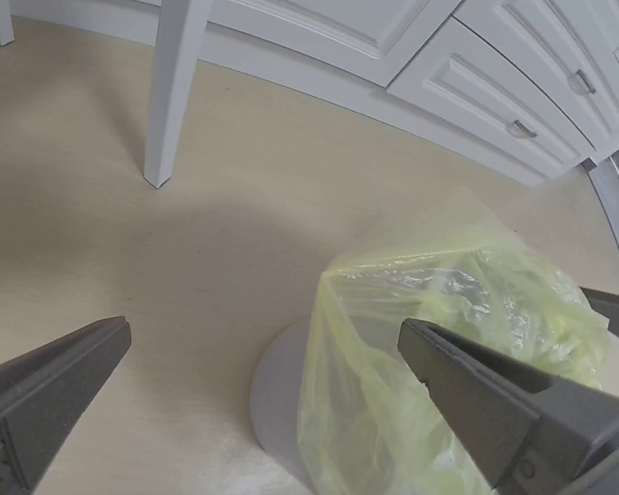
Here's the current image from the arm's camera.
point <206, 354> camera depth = 12 inches
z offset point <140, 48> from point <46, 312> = 5 inches
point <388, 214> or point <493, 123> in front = Point <388, 214>
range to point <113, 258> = 11 inches
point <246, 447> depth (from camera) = 12 inches
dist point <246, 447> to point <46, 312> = 10 inches
